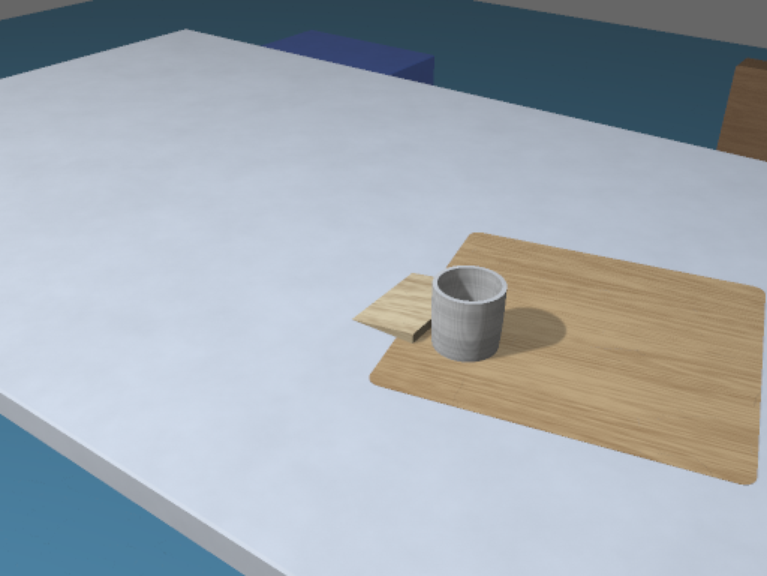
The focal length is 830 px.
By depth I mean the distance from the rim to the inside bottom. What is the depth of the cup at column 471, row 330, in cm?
approx. 5cm
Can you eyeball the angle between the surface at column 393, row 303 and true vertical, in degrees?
approx. 81°
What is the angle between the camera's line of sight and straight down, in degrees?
approx. 58°
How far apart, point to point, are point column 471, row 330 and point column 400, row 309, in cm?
approx. 9cm
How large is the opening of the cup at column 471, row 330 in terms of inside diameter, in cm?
approx. 5cm
